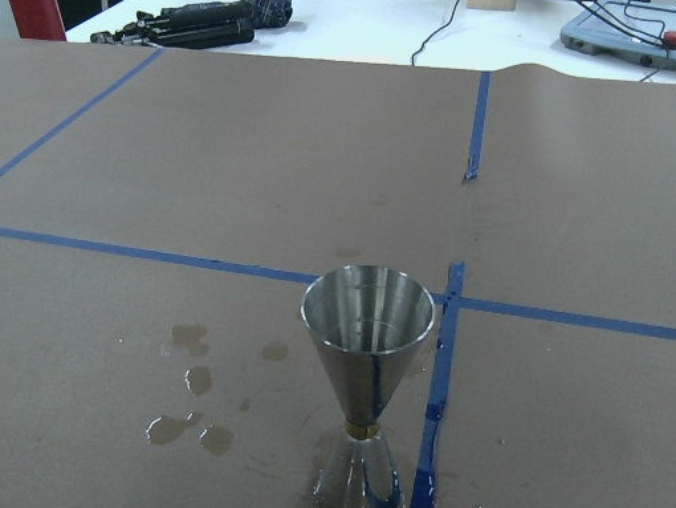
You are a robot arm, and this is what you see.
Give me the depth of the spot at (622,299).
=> Approx. 39.9cm
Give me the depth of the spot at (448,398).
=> Approx. 33.5cm
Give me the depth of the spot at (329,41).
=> Approx. 110.4cm
